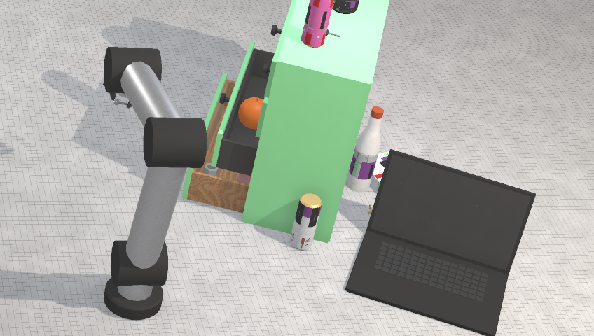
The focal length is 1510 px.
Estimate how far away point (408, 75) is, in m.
4.30
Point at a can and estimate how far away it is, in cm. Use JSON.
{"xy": [305, 221], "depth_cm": 349.7}
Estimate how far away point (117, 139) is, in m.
3.77
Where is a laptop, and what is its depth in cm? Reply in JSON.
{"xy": [440, 243], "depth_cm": 361.7}
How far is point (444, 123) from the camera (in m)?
4.13
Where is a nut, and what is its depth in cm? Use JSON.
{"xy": [210, 169], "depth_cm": 368.6}
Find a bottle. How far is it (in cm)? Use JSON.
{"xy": [365, 153], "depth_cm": 372.0}
